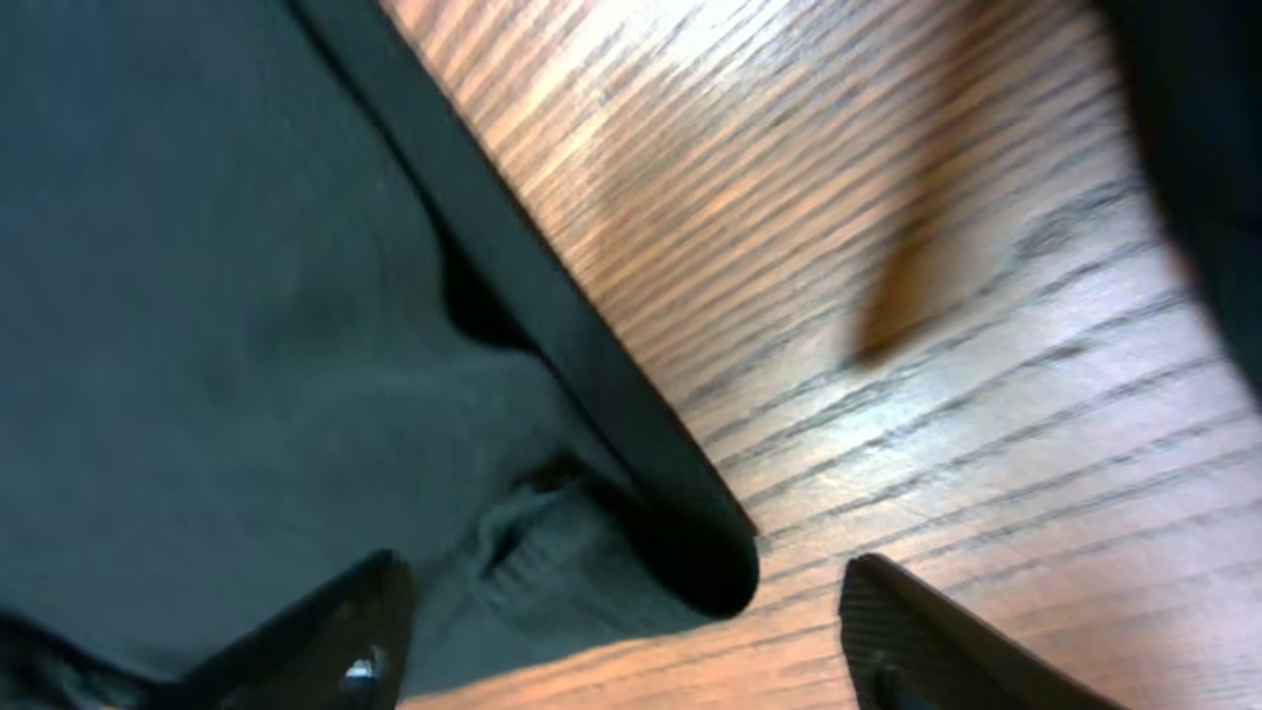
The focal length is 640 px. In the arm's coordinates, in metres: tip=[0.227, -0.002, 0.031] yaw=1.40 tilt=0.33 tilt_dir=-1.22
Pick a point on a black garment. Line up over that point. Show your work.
Black garment: pixel (322, 381)
Spot straight below the gripper: (688, 410)
Error right in the picture ≈ -0.090 m
Error up in the picture ≈ -0.013 m (as if seen from straight overhead; perspective puts the point's pixel above the landing spot)
Picture right, in the arm's axes = (cos(yaw), sin(yaw)) = (cos(1.40), sin(1.40)) = (0.170, 0.985)
Picture up, in the arm's axes = (-sin(yaw), cos(yaw)) = (-0.985, 0.170)
Move = error right × picture right + error up × picture up = -0.090 × (0.170, 0.985) + (-0.013) × (-0.985, 0.170) = (-0.002, -0.091) m
Target = tip + move = (0.227, -0.002) + (-0.002, -0.091) = (0.225, -0.093) m
Distance to move = √((-0.002)² + (-0.091)²) = 0.091 m
Lined up already (within 0.02 m)? 0.091 ≥ 0.02, so no
